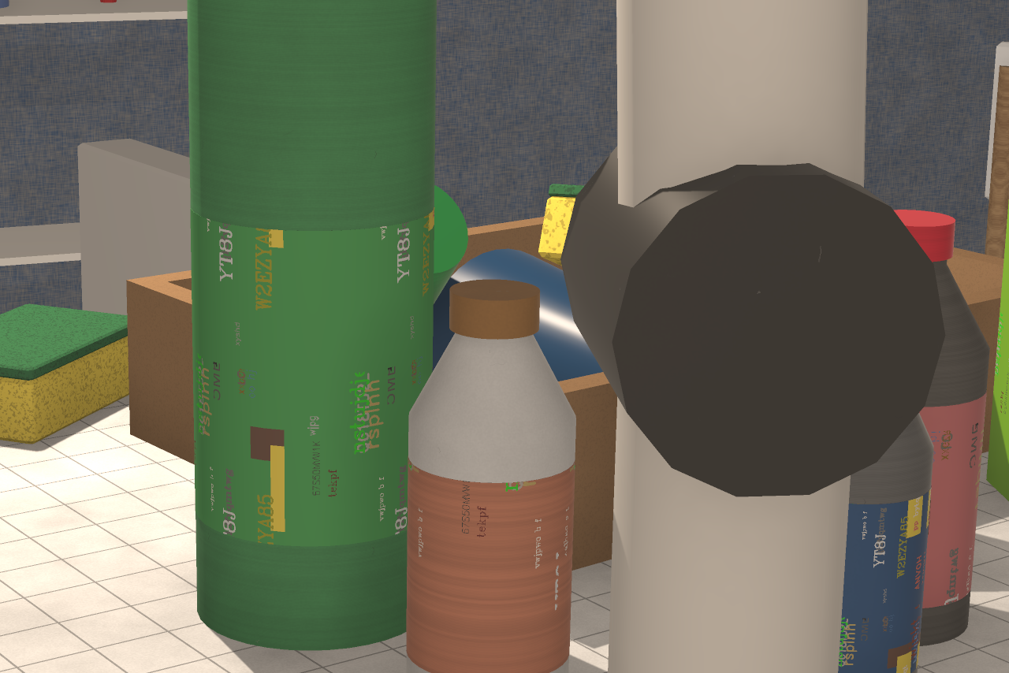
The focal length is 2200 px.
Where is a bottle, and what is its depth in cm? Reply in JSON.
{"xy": [490, 495], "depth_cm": 71.8}
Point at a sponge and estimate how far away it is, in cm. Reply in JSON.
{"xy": [58, 368], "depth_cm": 103.7}
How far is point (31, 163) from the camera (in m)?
3.171
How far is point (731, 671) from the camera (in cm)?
59.3
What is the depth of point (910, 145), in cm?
378.9
